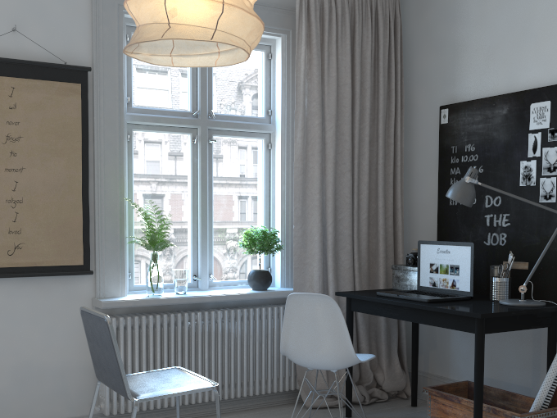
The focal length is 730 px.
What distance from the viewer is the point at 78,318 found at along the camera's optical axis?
3994 millimetres

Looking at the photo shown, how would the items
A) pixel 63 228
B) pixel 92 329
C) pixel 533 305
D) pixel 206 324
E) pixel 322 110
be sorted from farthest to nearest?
pixel 322 110, pixel 206 324, pixel 63 228, pixel 533 305, pixel 92 329

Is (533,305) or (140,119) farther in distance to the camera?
(140,119)

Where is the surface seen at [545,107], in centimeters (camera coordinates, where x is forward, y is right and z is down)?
(397, 143, -54)

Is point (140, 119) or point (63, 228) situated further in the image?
point (140, 119)

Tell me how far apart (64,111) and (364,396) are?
2506 mm

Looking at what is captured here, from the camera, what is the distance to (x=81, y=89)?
13.1 ft

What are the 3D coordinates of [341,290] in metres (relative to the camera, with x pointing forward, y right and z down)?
(4.61, 0.40, 0.52)

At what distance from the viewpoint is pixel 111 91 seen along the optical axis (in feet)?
13.4

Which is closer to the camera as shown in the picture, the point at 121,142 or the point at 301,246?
the point at 121,142

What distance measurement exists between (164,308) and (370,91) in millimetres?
1914

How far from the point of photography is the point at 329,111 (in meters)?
4.57

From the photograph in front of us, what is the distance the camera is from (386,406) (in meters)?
4.60

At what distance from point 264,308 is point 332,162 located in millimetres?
997

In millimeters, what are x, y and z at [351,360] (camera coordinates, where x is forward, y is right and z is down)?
(3696, 377, 777)

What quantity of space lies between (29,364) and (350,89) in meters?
2.53

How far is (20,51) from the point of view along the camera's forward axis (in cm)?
387

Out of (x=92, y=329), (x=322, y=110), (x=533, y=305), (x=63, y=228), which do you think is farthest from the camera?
(x=322, y=110)

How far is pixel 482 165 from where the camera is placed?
14.3ft

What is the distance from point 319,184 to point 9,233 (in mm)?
1845

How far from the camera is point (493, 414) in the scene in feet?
11.5

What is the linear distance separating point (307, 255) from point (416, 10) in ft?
5.94

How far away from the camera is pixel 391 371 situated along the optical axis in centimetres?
468
